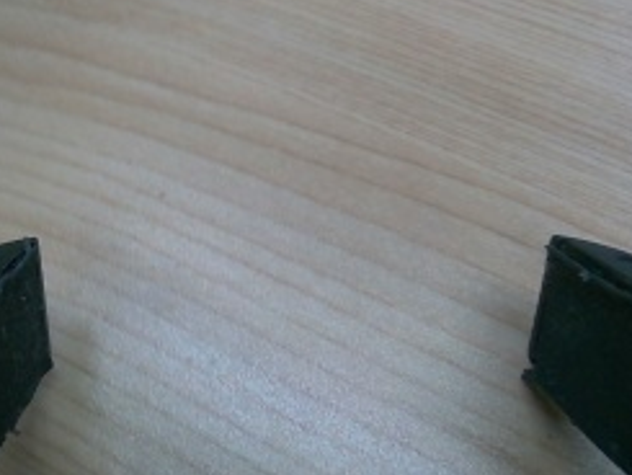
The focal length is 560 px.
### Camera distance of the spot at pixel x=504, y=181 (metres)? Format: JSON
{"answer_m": 0.134}

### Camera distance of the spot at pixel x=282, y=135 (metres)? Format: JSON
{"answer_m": 0.137}

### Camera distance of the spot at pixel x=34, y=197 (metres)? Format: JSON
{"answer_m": 0.124}

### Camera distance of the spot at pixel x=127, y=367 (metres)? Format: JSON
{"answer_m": 0.109}

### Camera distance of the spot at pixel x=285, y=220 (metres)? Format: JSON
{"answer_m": 0.126}

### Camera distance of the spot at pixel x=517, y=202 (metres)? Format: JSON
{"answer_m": 0.132}

